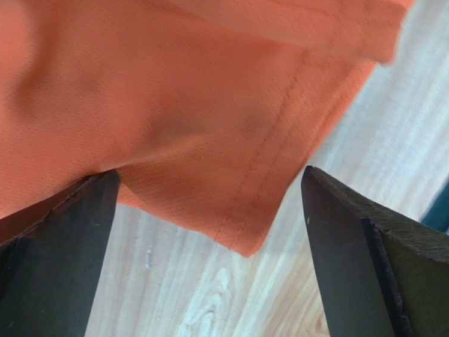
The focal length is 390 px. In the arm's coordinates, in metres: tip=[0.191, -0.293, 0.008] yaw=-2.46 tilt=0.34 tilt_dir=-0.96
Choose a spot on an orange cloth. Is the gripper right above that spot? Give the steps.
Orange cloth: pixel (64, 42)
Going straight down, the gripper lands at: (208, 176)
Offset right in the picture ≈ -0.045 m
Offset up in the picture ≈ 0.052 m
Picture right, in the arm's axes = (cos(yaw), sin(yaw)) = (cos(-2.46), sin(-2.46)) = (-0.777, -0.630)
Picture up, in the arm's axes = (-sin(yaw), cos(yaw)) = (0.630, -0.777)
Move = offset right × picture right + offset up × picture up = -0.045 × (-0.777, -0.630) + 0.052 × (0.630, -0.777) = (0.068, -0.012) m
Target = tip + move = (0.191, -0.293) + (0.068, -0.012) = (0.259, -0.305) m
Length of the move = √(0.068² + (-0.012)²) = 0.069 m
Lined up (within 0.02 m)? 0.069 ≥ 0.02, so no
